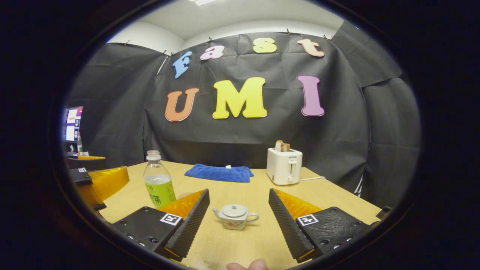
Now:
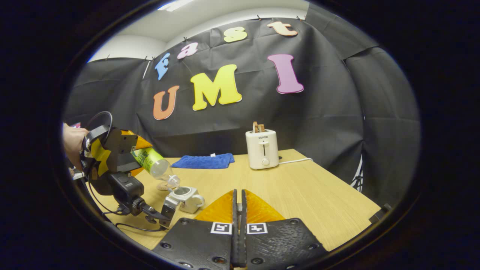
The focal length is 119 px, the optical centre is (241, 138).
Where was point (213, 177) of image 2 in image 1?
[240, 191]
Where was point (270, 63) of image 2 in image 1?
[298, 83]
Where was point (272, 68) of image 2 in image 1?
[299, 88]
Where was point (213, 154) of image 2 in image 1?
[228, 166]
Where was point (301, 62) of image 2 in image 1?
[325, 86]
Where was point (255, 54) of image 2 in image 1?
[283, 71]
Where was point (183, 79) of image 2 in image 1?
[204, 82]
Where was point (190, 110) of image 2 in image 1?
[209, 117]
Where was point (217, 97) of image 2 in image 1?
[241, 109]
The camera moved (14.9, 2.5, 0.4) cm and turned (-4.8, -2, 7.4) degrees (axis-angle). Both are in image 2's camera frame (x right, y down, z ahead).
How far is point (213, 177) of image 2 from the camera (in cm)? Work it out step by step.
In image 1: (240, 191)
Lens distortion: too large to triangulate
Estimated depth ≈ 44.3 cm
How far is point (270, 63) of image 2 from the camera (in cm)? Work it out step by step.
In image 1: (298, 83)
Lens distortion: too large to triangulate
Estimated depth ≈ 57.1 cm
